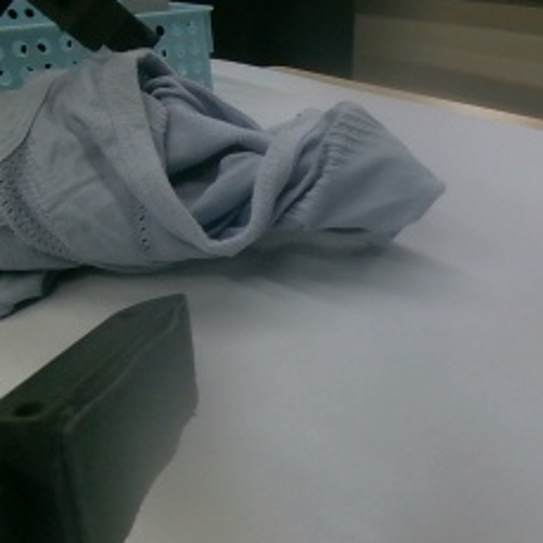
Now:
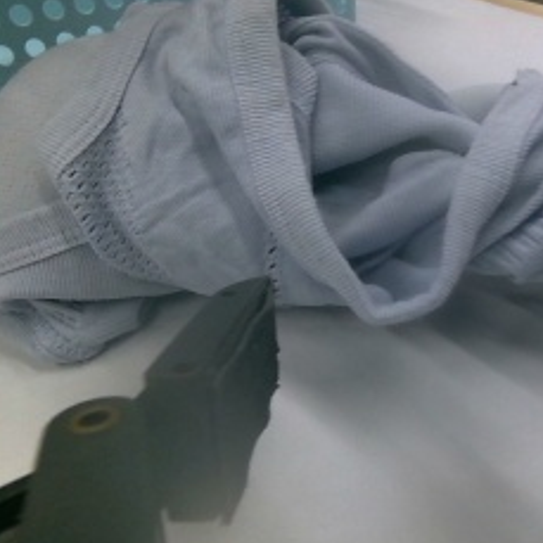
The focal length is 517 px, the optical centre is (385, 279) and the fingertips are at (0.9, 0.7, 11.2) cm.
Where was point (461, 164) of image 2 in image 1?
[262, 159]
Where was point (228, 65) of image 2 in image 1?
[106, 103]
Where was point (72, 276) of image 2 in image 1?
out of view
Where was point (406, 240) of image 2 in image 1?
[236, 214]
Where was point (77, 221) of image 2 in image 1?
out of view
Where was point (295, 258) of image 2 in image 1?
[156, 217]
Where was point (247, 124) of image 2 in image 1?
[120, 137]
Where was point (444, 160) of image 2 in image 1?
[252, 157]
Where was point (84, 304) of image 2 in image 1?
[0, 274]
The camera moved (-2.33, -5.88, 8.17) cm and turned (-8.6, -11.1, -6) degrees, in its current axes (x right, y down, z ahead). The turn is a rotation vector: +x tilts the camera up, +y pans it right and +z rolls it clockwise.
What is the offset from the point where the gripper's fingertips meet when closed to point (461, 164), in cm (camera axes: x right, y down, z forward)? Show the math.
Same point in image 1: (262, 159)
Lens distortion: small
Without the rotation = (262, 159) rotated by (8.6, 11.1, 6) degrees = (379, 70)
Disparity in y = 70 - 164 = -94 px
Pixels from centre = 70 - 279 = -209 px
Depth = (focal length * move down - pixels from centre * move ahead) / disparity = (517 * (-5.88) - (-209) * 8.17) / (-94) = (-3039.96 - (-1707.53)) / (-94) = -1332.43 / (-94) = 14.2 cm
Right of the camera = (x - centre x) * depth / focal length = (461 - 385) * 14.2 / 517 = 2.1 cm
Down from the camera = (y - centre y) * depth / focal length = (164 - 279) * 14.2 / 517 = -3.2 cm
Offset = (right, down, depth) - fingertips = (2.1, -3.2, 14.2) - (0.9, 0.7, 11.2) = (1.2, -3.9, 3.0) cm
Would the fingertips close on that exact spot? no
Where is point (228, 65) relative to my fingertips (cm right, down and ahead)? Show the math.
Same point in image 1: (106, 103)
Lens distortion: small
Without the rotation = (106, 103) rotated by (8.6, 11.1, 6) degrees = (234, 6)
Disparity in y = 6 - 65 = -59 px
Pixels from centre = 6 - 279 = -273 px
Depth = (focal length * move down - pixels from centre * move ahead) / disparity = (517 * (-5.88) - (-273) * 8.17) / (-59) = (-3039.96 - (-2230.41)) / (-59) = -809.55 / (-59) = 13.7 cm
Right of the camera = (x - centre x) * depth / focal length = (228 - 385) * 13.7 / 517 = -4.2 cm
Down from the camera = (y - centre y) * depth / focal length = (65 - 279) * 13.7 / 517 = -5.7 cm
Offset = (right, down, depth) - fingertips = (-4.2, -5.7, 13.7) - (0.9, 0.7, 11.2) = (-5.1, -6.4, 2.5) cm
Would the fingertips close on that exact spot? no
